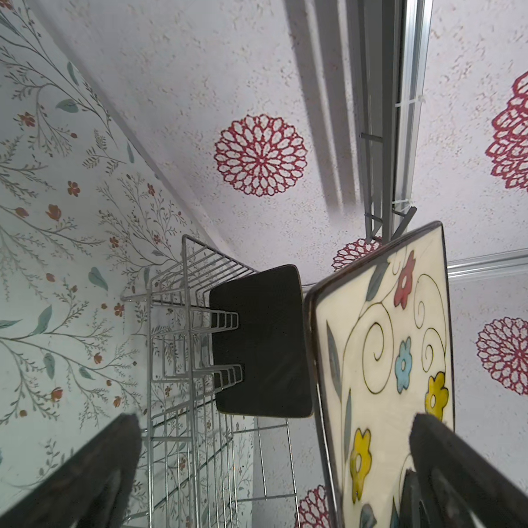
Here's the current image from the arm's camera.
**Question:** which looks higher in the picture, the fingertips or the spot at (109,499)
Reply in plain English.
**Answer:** In the picture, the fingertips appear higher than the spot at (109,499).

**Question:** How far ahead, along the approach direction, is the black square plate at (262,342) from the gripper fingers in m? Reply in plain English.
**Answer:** The forward distance from the fingertips along the approach axis to the black square plate at (262,342) is 0.308 metres.

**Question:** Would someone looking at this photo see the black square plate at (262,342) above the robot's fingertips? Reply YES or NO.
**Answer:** YES.

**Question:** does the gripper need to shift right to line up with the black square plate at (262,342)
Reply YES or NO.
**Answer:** NO

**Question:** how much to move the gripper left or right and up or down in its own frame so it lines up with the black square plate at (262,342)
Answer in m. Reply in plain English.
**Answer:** To line the gripper up with the black square plate at (262,342) in its own frame, it should move 0.017 metres left and 0.232 metres down.

